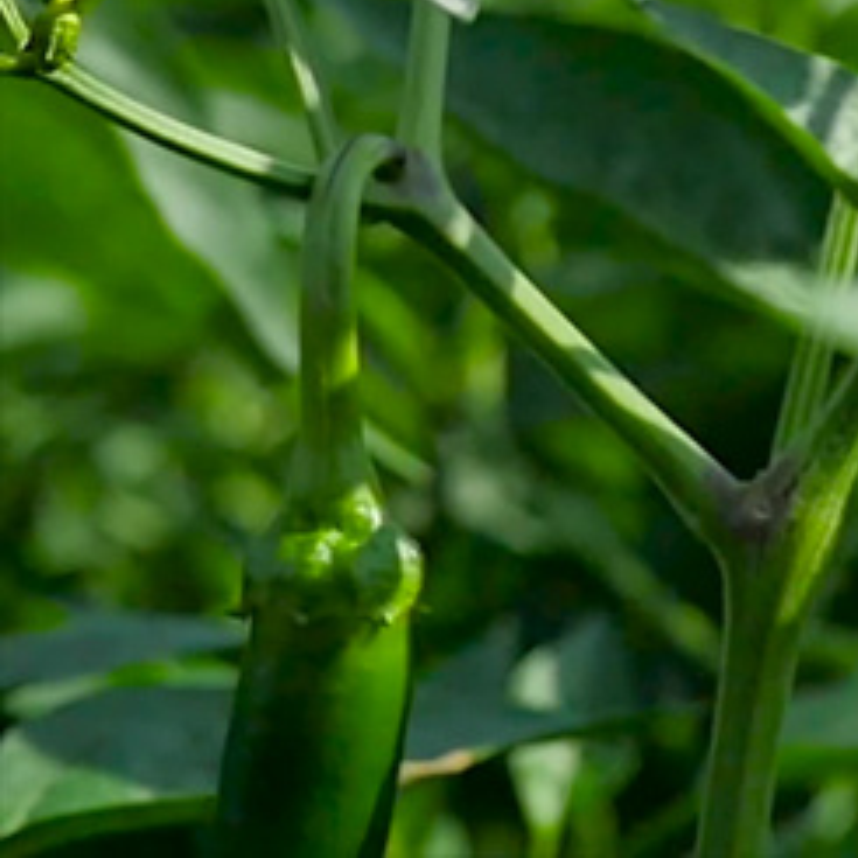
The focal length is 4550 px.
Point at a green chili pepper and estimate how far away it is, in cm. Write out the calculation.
Position in the image: (320, 698)
Opposite edges: (292, 856), (351, 530)
Span in pixels = √((351 − 292)² + (856 − 530)²) = 331 px
Actual span ≈ 2.6 cm
Depth = focal length × actual span ÷ span in pixels = 4550 × 2.6 ÷ 331 = 35.7 cm
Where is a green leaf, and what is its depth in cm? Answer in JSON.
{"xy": [625, 134], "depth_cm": 46.3}
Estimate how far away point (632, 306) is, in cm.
55.0
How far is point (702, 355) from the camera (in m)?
0.545
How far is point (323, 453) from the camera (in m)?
0.368
